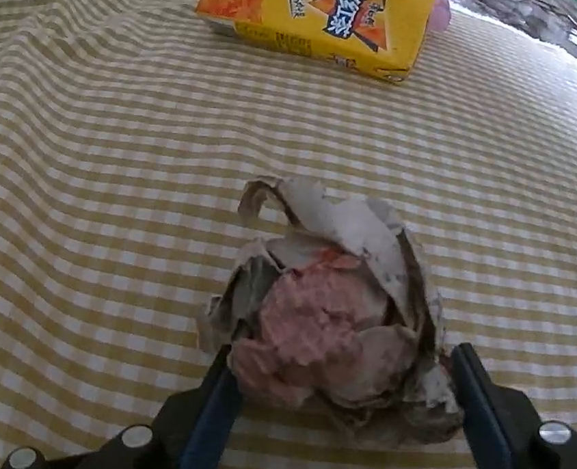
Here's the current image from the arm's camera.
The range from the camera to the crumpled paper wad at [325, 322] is 3 inches.
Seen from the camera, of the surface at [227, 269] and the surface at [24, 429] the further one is the surface at [227, 269].
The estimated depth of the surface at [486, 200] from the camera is 8 inches.
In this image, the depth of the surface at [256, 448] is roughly 4 inches.
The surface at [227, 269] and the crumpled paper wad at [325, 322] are 3 inches apart.
